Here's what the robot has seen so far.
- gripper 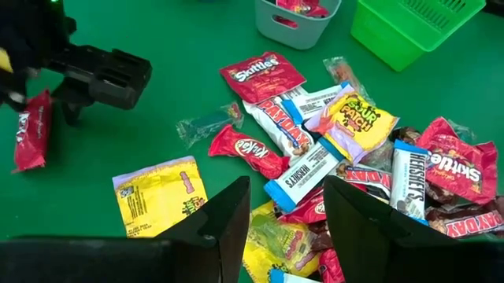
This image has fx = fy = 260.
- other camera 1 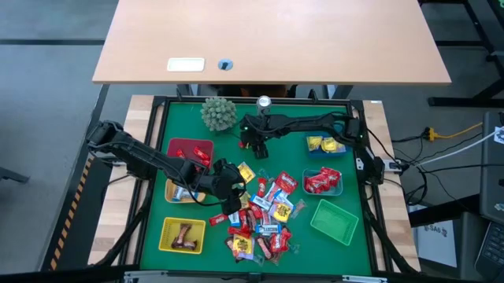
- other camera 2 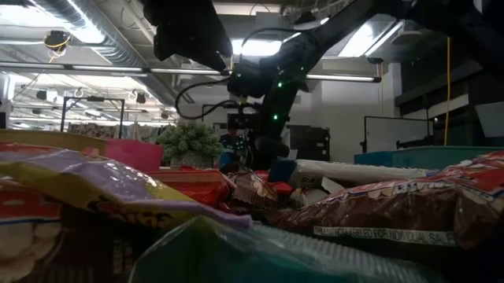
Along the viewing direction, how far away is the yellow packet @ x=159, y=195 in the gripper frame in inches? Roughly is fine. Seen from the camera, the yellow packet @ x=159, y=195 in the gripper frame lies at a depth of 9 in.
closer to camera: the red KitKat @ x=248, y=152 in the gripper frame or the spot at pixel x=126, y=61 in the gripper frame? For the red KitKat @ x=248, y=152 in the gripper frame versus the spot at pixel x=126, y=61 in the gripper frame, closer to the camera is the spot at pixel x=126, y=61 in the gripper frame.
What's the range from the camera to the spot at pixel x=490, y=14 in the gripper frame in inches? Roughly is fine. The distance between the camera and the spot at pixel x=490, y=14 in the gripper frame comes out to 16 in.
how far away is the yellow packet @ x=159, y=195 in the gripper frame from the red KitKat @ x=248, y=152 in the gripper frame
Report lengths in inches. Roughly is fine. The distance of the red KitKat @ x=248, y=152 in the gripper frame from the yellow packet @ x=159, y=195 in the gripper frame is about 4 in.
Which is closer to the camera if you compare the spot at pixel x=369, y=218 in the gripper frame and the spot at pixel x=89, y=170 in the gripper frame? In the comparison between the spot at pixel x=369, y=218 in the gripper frame and the spot at pixel x=89, y=170 in the gripper frame, the closer to the camera is the spot at pixel x=369, y=218 in the gripper frame.
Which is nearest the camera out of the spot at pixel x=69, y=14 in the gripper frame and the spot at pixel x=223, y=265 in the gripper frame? Measured from the camera, the closer of the spot at pixel x=69, y=14 in the gripper frame and the spot at pixel x=223, y=265 in the gripper frame is the spot at pixel x=223, y=265 in the gripper frame.
